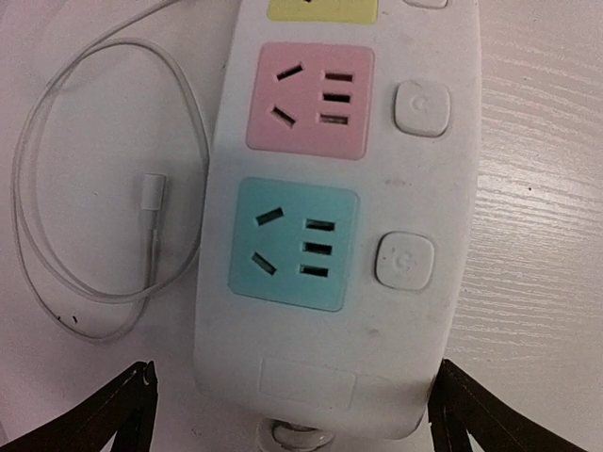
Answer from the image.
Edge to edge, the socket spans 3.2 cm.
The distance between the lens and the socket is 8.4 cm.
